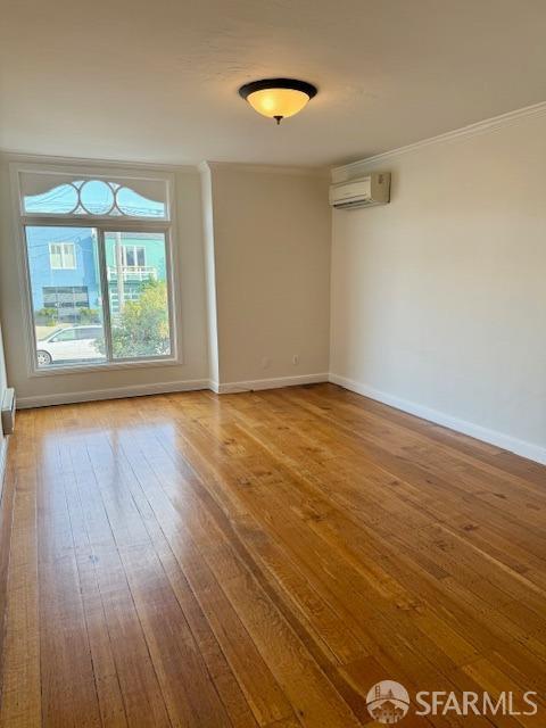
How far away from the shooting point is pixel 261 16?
83.5 inches

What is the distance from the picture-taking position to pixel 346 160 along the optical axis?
5125 mm

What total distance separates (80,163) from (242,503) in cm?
389

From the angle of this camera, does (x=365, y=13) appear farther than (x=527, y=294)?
No

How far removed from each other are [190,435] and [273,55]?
2938mm

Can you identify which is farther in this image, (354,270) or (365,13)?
(354,270)

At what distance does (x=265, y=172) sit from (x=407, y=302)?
2.17m

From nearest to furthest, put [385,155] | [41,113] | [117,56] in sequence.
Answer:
[117,56] → [41,113] → [385,155]

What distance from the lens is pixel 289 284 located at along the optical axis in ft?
18.9

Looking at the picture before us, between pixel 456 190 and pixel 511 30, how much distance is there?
6.23ft

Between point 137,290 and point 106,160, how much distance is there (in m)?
1.36

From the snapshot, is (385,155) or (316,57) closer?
(316,57)

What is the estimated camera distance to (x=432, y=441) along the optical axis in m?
4.06

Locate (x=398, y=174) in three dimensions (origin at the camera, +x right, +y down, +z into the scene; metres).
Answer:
(1.22, -1.83, 4.70)

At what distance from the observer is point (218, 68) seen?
104 inches

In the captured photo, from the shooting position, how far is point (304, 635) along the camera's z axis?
1929 millimetres

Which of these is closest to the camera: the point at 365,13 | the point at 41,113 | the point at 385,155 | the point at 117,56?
the point at 365,13

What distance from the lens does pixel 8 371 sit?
498cm

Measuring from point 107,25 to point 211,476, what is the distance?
2.64 meters

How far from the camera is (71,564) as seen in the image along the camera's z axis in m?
2.42

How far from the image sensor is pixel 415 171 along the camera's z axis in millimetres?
4500

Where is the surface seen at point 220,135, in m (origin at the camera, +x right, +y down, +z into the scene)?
(-0.44, -1.90, 4.05)

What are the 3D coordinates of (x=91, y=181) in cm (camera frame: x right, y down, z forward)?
(-191, -192, 510)
